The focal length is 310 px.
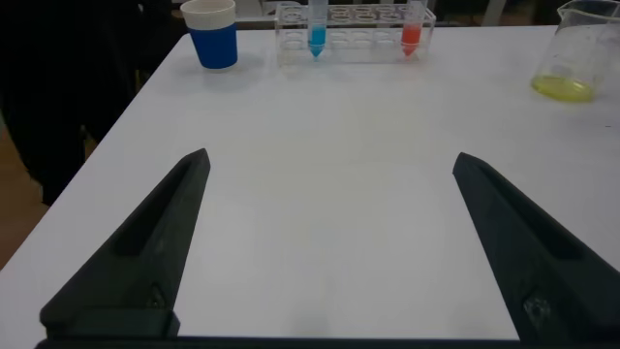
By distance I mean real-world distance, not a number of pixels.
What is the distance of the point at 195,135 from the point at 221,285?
7.85 inches

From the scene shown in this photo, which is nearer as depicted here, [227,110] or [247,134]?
[247,134]

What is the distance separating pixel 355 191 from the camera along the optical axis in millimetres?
306

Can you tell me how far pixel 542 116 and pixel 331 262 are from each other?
34.4 cm

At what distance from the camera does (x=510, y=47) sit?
1.788 feet

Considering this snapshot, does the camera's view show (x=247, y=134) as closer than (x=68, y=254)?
No

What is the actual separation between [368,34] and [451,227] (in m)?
0.42

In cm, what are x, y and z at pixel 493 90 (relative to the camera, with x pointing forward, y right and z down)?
(44.0, 26.8, -11.7)

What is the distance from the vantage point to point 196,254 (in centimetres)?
25.7

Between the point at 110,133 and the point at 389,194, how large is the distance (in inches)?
13.17

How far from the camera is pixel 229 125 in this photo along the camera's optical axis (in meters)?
0.39

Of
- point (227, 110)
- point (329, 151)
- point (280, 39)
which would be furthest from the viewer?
point (280, 39)

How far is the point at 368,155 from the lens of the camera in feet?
1.12

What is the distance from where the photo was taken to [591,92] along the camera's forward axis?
1.325 feet

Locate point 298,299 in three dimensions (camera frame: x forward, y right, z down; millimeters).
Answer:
(230, -4, 92)

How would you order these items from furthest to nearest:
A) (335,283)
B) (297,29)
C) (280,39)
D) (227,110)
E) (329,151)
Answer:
(297,29) > (280,39) > (227,110) > (329,151) > (335,283)

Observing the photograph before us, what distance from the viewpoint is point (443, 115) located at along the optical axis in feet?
1.30

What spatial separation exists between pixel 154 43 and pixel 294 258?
1313mm

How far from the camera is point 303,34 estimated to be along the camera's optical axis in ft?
1.78

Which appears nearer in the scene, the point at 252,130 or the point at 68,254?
the point at 68,254

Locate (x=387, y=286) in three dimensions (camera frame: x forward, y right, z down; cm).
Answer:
(23.6, 6.2, 8.5)

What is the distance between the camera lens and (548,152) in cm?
34.3

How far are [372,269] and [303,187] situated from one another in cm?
10.4
